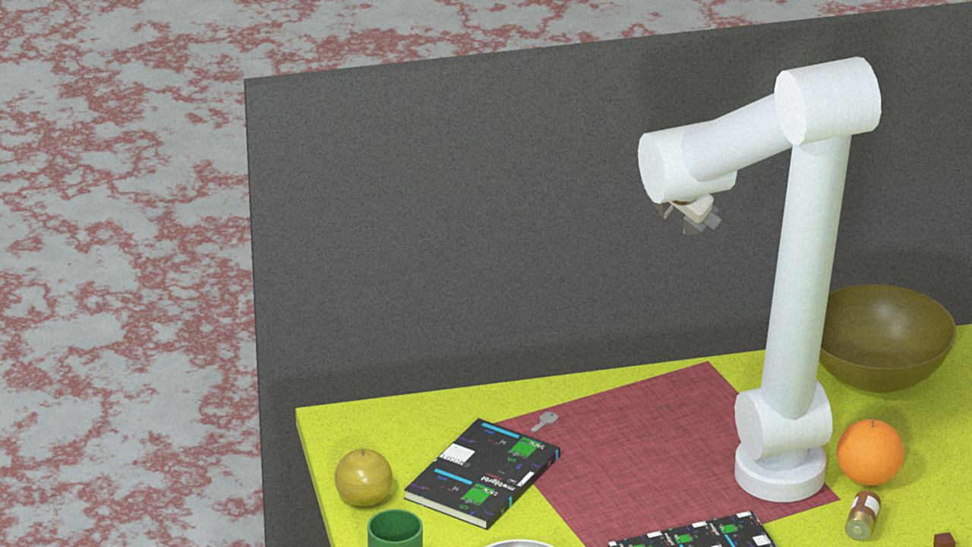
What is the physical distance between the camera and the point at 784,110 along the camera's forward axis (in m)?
3.76

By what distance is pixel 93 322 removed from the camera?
601.3 centimetres

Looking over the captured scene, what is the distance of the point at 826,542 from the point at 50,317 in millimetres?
2361

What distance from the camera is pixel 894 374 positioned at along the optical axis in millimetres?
4200

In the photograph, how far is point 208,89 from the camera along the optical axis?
6.72m

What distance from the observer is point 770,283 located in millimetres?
4645

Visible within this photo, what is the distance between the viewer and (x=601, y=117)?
14.542ft

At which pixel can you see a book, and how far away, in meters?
(482,473), 4.105 meters

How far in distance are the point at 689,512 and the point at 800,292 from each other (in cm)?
34.1

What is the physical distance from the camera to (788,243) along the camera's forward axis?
3.87m

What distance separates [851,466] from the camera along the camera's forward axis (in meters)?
4.08

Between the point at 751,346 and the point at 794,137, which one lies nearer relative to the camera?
the point at 794,137

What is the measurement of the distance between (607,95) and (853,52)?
1.128ft

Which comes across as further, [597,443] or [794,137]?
[597,443]

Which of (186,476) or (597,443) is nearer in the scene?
(597,443)

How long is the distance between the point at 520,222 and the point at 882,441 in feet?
2.22

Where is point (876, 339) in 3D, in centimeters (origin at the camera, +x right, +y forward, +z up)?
(51.7, 435.6, -8.8)

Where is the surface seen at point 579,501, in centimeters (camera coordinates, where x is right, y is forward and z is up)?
(11.6, 408.0, -28.3)

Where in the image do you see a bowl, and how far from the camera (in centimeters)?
[884, 336], 435.6 centimeters
